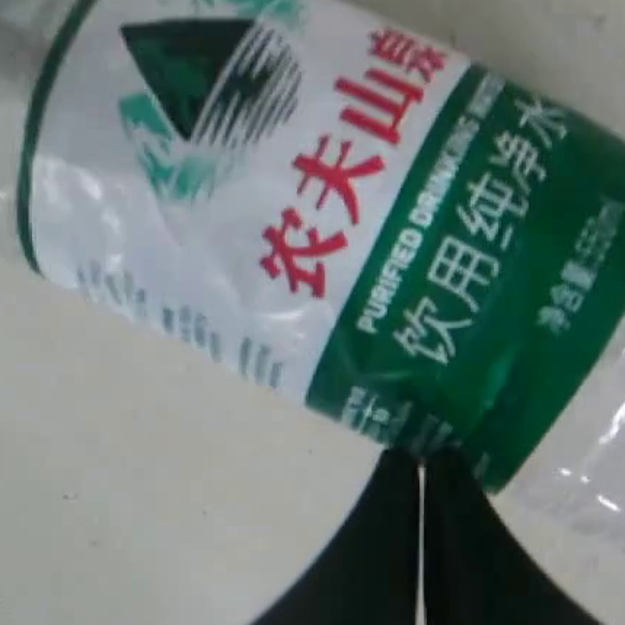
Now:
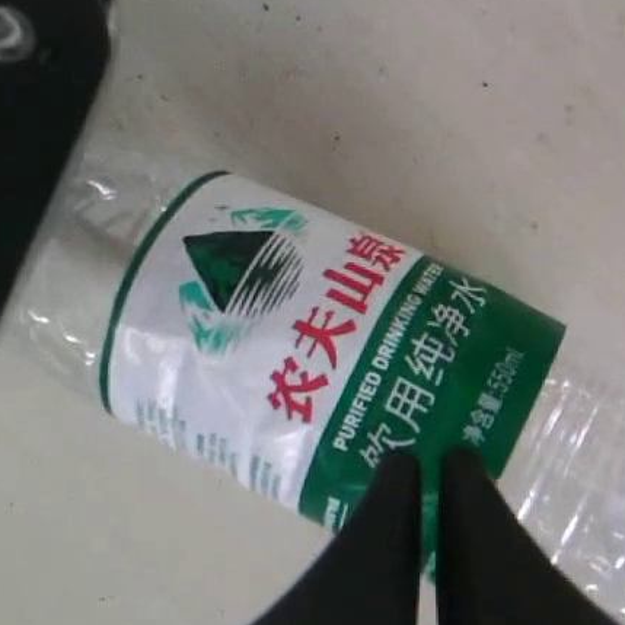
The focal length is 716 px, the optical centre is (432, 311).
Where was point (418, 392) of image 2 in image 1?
[476, 257]
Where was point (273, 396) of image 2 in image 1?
[268, 261]
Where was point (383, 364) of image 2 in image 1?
[426, 219]
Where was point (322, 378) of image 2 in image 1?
[338, 237]
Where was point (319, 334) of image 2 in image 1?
[332, 175]
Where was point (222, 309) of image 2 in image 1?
[186, 136]
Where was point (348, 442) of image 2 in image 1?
[378, 322]
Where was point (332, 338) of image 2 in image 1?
[351, 181]
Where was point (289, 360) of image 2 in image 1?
[289, 212]
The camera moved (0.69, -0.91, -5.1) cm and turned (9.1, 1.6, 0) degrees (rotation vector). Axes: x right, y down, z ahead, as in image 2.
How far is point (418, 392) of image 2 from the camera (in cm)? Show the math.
In image 1: (476, 257)
Lens distortion: small
With the camera's turn undone = (476, 257) rotated by (-9.1, -1.6, 0) degrees = (456, 371)
Parallax in x = 456 - 418 = 38 px
Pixels from centre = 456 - 432 = 24 px
Depth = (focal length · move right - pixels from centre · move ahead) / parallax = (716 · 0.69 - 24 · (-5.1)) / 38 = (494.04 - (-122.4)) / 38 = 616.44 / 38 = 16.2 cm
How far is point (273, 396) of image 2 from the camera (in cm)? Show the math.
In image 1: (268, 261)
Lens distortion: small
With the camera's turn undone = (268, 261) rotated by (-9.1, -1.6, 0) degrees = (247, 375)
Parallax in x = 247 - 273 = -26 px
Pixels from centre = 247 - 432 = -185 px
Depth = (focal length · move right - pixels from centre · move ahead) / parallax = (716 · 0.69 - (-185) · (-5.1)) / (-26) = (494.04 - 943.5) / (-26) = -449.46 / (-26) = 17.3 cm
